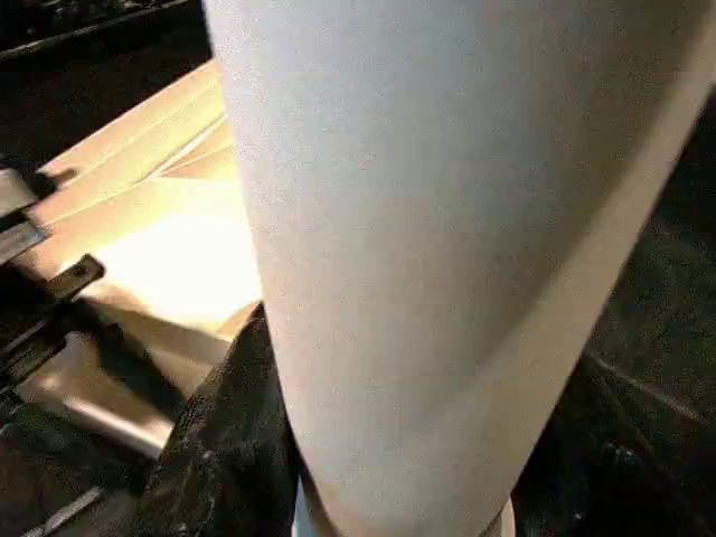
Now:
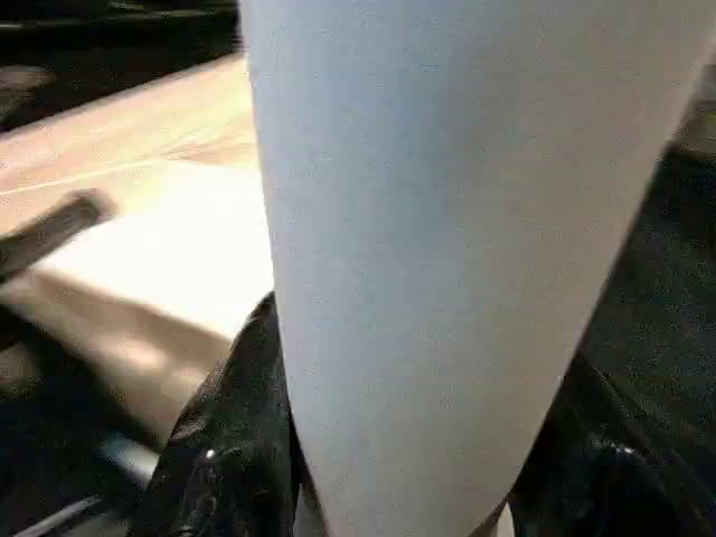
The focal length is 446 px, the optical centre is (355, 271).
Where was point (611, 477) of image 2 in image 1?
on the gripper
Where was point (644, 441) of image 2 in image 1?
on the gripper
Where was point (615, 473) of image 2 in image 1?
on the gripper
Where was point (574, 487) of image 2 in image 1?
on the gripper
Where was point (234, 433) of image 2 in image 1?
on the gripper
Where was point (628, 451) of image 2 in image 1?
on the gripper
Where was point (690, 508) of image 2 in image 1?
on the gripper
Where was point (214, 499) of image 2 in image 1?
on the gripper
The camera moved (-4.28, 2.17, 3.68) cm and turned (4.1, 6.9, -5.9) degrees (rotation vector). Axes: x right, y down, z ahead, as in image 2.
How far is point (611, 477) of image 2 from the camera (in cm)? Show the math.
In image 1: it moves with the camera, so can't triangulate
Estimated depth: about 6.2 cm
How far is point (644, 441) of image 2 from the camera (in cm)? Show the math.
In image 1: it moves with the camera, so can't triangulate
Estimated depth: about 6.1 cm
